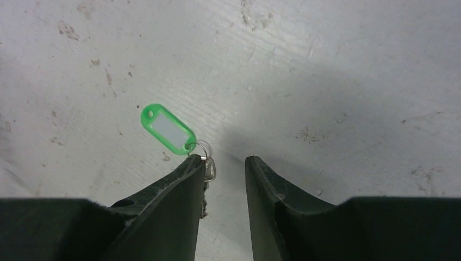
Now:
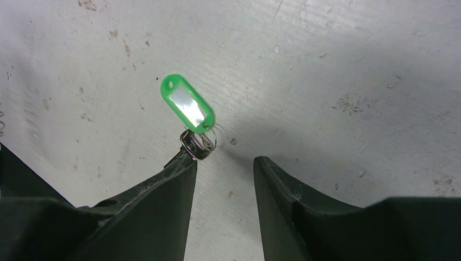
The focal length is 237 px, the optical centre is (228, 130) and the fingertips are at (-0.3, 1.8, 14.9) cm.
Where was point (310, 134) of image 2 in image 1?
[277, 159]
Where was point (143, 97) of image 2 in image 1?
[122, 123]
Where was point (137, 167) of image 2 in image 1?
[110, 191]
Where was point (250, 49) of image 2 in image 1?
[227, 85]
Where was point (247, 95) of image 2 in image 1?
[223, 125]
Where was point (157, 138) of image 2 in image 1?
[135, 163]
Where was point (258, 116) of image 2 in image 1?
[233, 144]
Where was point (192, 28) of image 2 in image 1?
[175, 64]
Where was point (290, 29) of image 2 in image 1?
[260, 71]
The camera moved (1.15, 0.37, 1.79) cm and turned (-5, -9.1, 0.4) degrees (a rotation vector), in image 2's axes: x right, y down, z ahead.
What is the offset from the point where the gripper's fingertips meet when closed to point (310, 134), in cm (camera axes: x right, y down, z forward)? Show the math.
In image 1: (277, 159)
Lens distortion: small
Corrected for the turn = (277, 159) rotated by (5, 9.1, -0.4) degrees = (318, 139)
Disparity in x = 318 - 310 = 8 px, too small to triangulate
Estimated depth: about 14.2 cm
Right of the camera = (x - centre x) * depth / focal length = (310 - 228) * 14.2 / 237 = 4.9 cm
Down from the camera = (y - centre y) * depth / focal length = (134 - 130) * 14.2 / 237 = 0.2 cm
Offset = (right, down, depth) - fingertips = (4.9, 0.2, 14.2) - (-0.3, 1.8, 14.9) = (5.2, -1.6, -0.7) cm
Would the fingertips close on that exact spot? no
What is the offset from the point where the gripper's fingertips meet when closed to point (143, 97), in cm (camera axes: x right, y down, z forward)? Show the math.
In image 1: (122, 123)
Lens distortion: small
Corrected for the turn = (122, 123) rotated by (5, 9.1, -0.4) degrees = (164, 104)
Disparity in x = 164 - 143 = 21 px
Pixels from centre = 164 - 228 = -64 px
Depth = (focal length * move right - pixels from centre * move ahead) / disparity = (237 * 1.15 - (-64) * 1.79) / 21 = (272.55 - (-114.56)) / 21 = 387.11 / 21 = 18.4 cm
Right of the camera = (x - centre x) * depth / focal length = (143 - 228) * 18.4 / 237 = -6.6 cm
Down from the camera = (y - centre y) * depth / focal length = (97 - 130) * 18.4 / 237 = -2.6 cm
Offset = (right, down, depth) - fingertips = (-6.6, -2.6, 18.4) - (-0.3, 1.8, 14.9) = (-6.3, -4.4, 3.5) cm
Would the fingertips close on that exact spot? no
